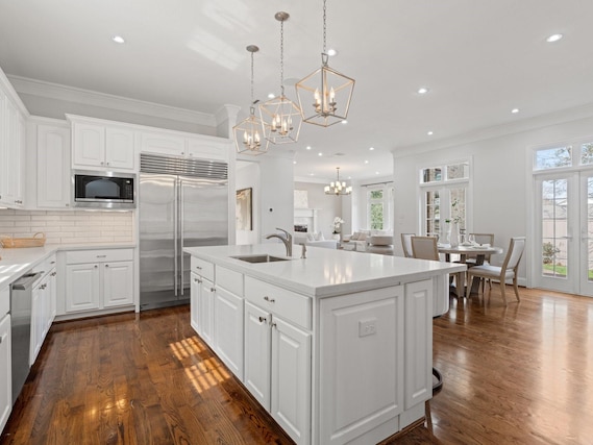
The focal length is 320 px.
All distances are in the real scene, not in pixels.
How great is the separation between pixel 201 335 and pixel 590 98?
6092mm

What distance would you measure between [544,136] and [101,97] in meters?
6.98

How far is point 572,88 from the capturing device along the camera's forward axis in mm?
4259

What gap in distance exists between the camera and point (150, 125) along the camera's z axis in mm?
4874

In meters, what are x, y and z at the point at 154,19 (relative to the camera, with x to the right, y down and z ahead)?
(-1.24, -1.78, 2.83)

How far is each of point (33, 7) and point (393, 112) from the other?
456 cm

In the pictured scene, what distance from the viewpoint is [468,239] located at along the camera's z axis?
5.80 metres

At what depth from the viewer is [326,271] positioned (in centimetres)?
183

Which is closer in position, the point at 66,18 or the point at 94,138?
the point at 66,18

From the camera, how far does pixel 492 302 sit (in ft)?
15.3

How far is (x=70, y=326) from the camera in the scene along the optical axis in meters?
3.63

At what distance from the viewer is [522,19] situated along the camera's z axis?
2.81m

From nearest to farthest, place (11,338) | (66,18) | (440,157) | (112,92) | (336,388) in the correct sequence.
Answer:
(336,388) < (11,338) < (66,18) < (112,92) < (440,157)

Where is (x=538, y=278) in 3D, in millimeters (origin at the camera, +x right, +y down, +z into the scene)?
(4233, 985, 5606)

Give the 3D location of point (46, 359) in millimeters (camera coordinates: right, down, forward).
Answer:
(-2141, 1169, 2775)

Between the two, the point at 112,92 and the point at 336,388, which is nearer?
the point at 336,388

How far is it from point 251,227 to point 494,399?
6.55 metres

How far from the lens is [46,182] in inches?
152

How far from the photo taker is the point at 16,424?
1885mm

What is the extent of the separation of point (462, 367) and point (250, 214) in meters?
6.32

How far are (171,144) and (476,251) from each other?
4.60m

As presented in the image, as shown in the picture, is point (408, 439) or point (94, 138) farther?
point (94, 138)

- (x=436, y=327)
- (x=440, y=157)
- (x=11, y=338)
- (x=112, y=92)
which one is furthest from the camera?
(x=440, y=157)
